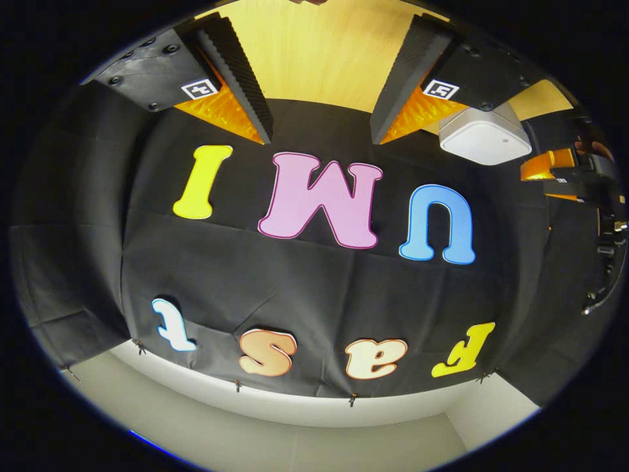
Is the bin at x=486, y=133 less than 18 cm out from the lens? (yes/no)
No.
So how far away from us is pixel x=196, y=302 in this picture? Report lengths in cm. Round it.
59 cm.
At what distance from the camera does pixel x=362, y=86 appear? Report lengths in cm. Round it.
52 cm.
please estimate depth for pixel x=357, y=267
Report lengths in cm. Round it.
62 cm.
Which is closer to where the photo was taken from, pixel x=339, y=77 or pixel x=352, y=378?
Pixel x=339, y=77.
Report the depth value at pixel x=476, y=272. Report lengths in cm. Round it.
62 cm.
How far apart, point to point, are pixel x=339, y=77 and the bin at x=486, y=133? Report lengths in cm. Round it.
50 cm.
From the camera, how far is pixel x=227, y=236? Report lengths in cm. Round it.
60 cm.
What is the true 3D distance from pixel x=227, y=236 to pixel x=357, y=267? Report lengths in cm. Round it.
41 cm.
